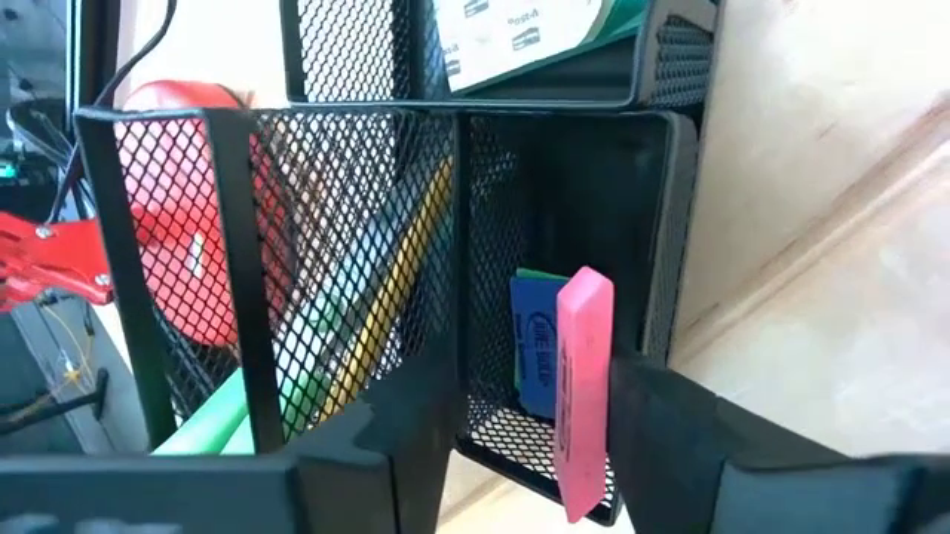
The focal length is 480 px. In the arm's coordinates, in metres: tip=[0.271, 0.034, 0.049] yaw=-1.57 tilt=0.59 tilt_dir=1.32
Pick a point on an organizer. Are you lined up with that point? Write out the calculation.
Organizer: at (536, 180)
Going straight down, the gripper lands at: (602, 302)
Offset right in the image ≈ -0.023 m
Offset up in the image ≈ 0.038 m
Image right, in the arm's axes = (cos(yaw), sin(yaw)) = (cos(-1.57), sin(-1.57)) = (0.001, -1.000)
Image up, in the arm's axes = (-sin(yaw), cos(yaw)) = (1.000, 0.001)
Move = offset right × image right + offset up × image up = -0.023 × (0.001, -1.000) + 0.038 × (1.000, 0.001) = (0.038, 0.023) m
New position = tip + move = (0.271, 0.034) + (0.038, 0.023) = (0.309, 0.057) m
Distance to move = √(0.038² + 0.023²) = 0.044 m
Lined up (within 0.02 m)? 0.044 ≥ 0.02, so no
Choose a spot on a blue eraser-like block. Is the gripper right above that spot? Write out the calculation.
Blue eraser-like block: at (532, 289)
Going straight down, the gripper lands at: (602, 302)
Offset right in the image ≈ -0.019 m
Offset up in the image ≈ 0.004 m
Image right, in the arm's axes = (cos(yaw), sin(yaw)) = (cos(-1.57), sin(-1.57)) = (0.001, -1.000)
Image up, in the arm's axes = (-sin(yaw), cos(yaw)) = (1.000, 0.001)
Move = offset right × image right + offset up × image up = -0.019 × (0.001, -1.000) + 0.004 × (1.000, 0.001) = (0.004, 0.019) m
New position = tip + move = (0.271, 0.034) + (0.004, 0.019) = (0.275, 0.053) m
Distance to move = √(0.004² + 0.019²) = 0.019 m
Lined up (within 0.02 m)? 0.019 < 0.02, so yes
